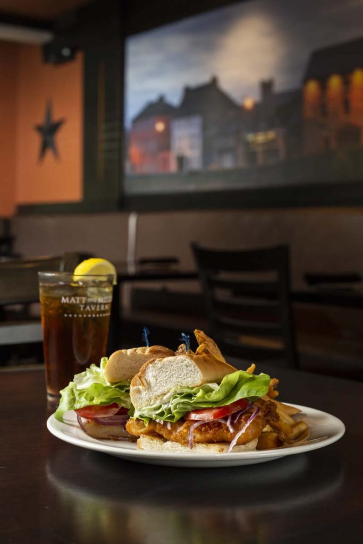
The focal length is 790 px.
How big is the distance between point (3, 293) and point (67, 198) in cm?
622

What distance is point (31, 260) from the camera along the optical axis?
1843 millimetres

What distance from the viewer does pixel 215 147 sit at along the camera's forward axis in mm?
5836

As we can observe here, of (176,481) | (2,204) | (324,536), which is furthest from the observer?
(2,204)

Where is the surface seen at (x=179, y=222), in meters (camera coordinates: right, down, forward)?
(-0.01, -0.36, 5.79)

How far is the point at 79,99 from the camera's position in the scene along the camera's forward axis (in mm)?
7594

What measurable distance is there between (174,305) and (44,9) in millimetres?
3572

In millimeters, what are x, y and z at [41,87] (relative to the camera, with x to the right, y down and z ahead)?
(-1484, -1955, 8367)

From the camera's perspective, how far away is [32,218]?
26.1 feet

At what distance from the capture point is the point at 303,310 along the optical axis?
15.4 ft

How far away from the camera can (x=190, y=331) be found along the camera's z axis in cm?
456

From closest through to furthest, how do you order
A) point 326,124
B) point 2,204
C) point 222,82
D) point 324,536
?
1. point 324,536
2. point 326,124
3. point 222,82
4. point 2,204

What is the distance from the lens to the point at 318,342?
400 centimetres

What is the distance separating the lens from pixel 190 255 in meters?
5.64

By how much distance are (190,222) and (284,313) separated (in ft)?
9.28

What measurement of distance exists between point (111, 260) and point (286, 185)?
177 cm

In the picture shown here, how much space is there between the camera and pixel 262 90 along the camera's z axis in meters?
5.41

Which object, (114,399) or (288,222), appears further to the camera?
(288,222)

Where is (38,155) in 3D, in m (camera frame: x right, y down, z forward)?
(-1.56, -1.26, 8.57)

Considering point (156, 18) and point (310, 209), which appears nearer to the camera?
point (310, 209)

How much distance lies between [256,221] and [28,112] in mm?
4373

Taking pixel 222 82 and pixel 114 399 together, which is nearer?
pixel 114 399

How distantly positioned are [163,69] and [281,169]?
5.62ft
